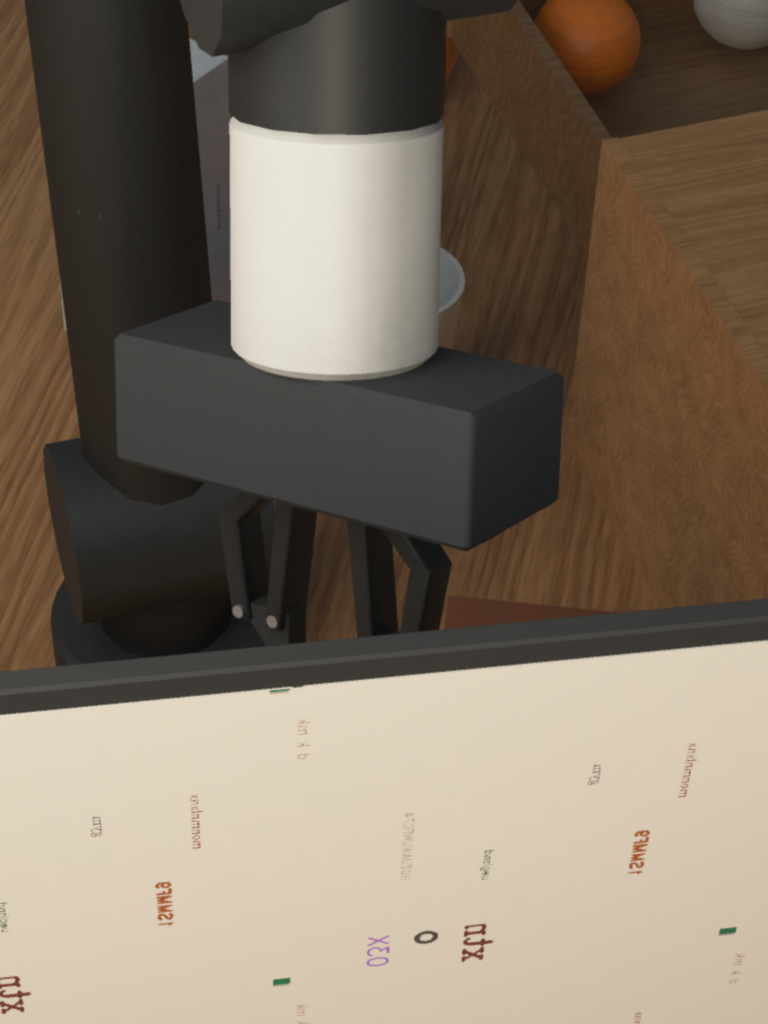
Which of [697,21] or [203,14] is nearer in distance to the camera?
[203,14]

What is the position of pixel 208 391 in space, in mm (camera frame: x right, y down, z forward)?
(-58, -40, 764)

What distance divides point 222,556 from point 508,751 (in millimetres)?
470

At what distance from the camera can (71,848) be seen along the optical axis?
2.119ft

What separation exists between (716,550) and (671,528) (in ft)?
0.179

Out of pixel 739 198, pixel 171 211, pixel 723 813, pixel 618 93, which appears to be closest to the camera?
pixel 723 813

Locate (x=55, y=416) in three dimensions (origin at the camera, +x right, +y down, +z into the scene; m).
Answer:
(-0.188, -0.055, 1.323)

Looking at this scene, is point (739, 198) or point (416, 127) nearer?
point (416, 127)

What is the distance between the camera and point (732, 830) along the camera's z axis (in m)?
0.689

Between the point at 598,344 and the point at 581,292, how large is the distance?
0.184m

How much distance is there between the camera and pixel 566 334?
4.543ft

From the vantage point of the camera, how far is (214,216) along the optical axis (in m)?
1.324

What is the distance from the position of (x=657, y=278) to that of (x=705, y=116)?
0.817 feet

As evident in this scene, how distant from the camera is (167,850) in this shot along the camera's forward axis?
0.653 metres

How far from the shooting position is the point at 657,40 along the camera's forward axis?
1.401m

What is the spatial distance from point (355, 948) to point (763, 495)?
0.435m

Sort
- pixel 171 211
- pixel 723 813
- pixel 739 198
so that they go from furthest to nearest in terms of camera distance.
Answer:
pixel 739 198
pixel 171 211
pixel 723 813

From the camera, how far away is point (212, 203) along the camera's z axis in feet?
4.316

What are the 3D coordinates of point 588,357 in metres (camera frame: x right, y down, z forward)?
(0.111, -0.084, 1.252)

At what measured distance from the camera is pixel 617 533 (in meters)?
1.270

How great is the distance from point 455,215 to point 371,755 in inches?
34.02

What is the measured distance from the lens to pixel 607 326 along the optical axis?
121.5 cm
